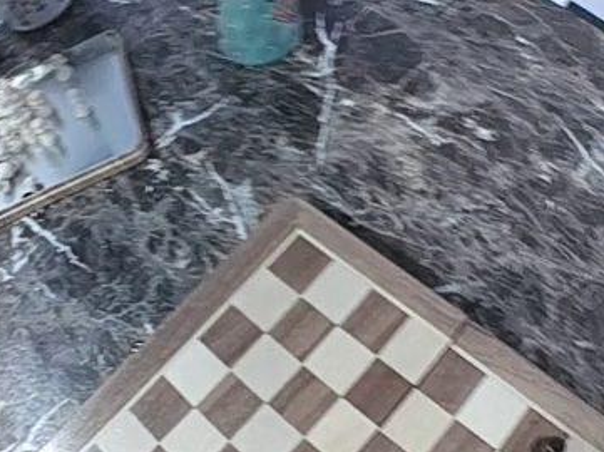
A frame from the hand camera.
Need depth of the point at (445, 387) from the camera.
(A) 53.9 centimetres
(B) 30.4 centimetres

B

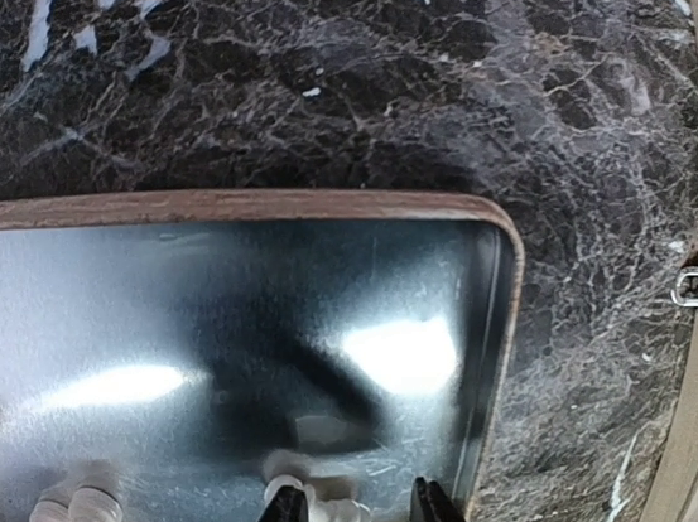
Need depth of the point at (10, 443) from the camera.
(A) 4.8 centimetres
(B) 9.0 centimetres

B

